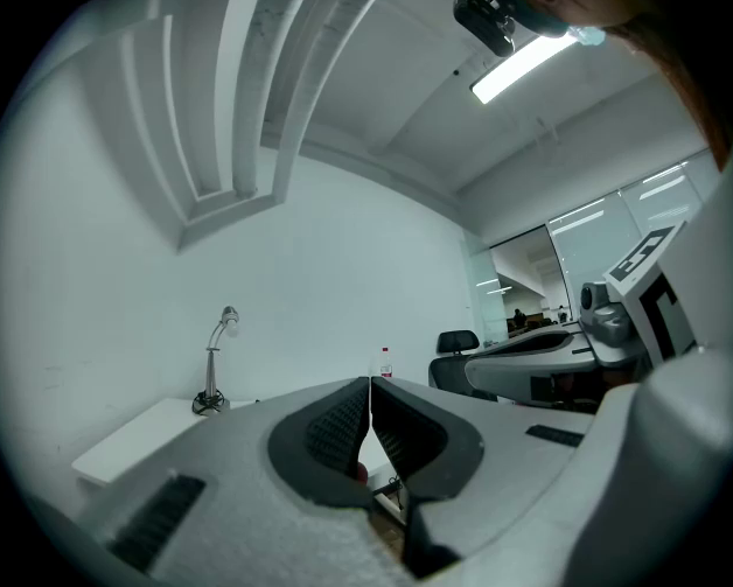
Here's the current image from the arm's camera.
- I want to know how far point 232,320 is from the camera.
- Its depth is about 20 inches.
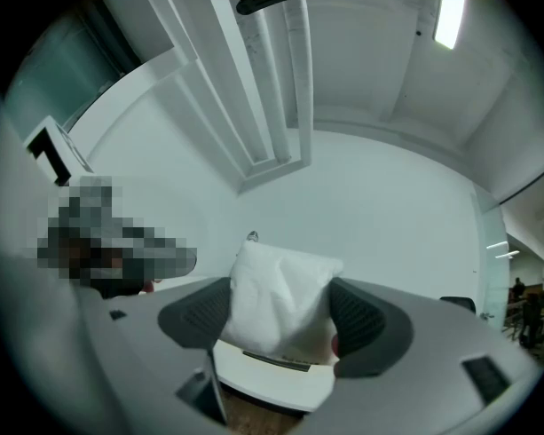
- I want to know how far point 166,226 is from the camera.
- Its depth is about 24 inches.
